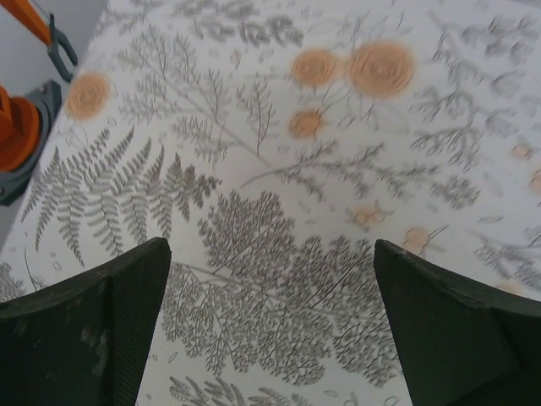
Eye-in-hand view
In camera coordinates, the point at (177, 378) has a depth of 7.6 in.
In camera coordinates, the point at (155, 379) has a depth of 7.7 in.
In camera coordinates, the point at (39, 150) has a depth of 12.1 in.
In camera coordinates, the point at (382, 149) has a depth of 7.5 in.
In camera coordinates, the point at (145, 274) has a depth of 4.9 in.
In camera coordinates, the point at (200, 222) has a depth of 8.3 in.
